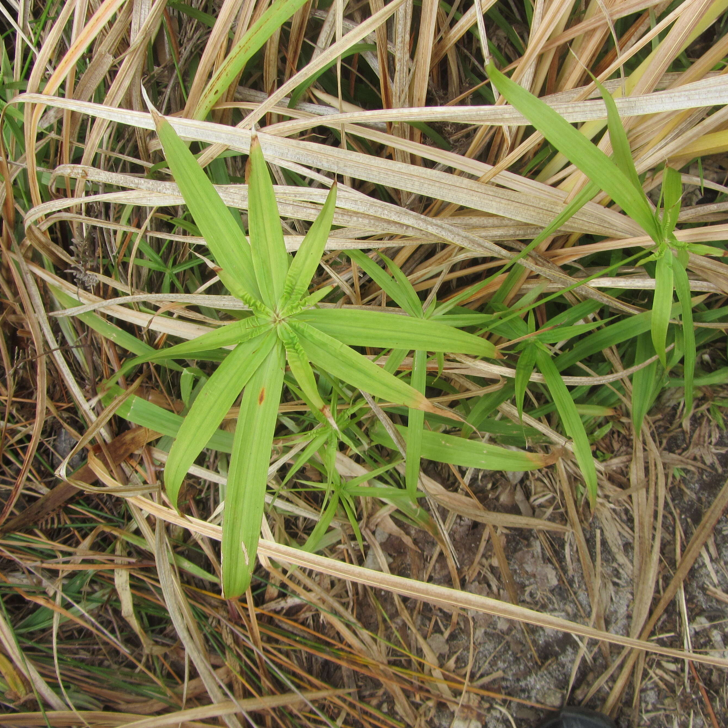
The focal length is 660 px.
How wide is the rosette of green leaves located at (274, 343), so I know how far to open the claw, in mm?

240 mm

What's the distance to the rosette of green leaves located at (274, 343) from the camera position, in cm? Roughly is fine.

36 cm

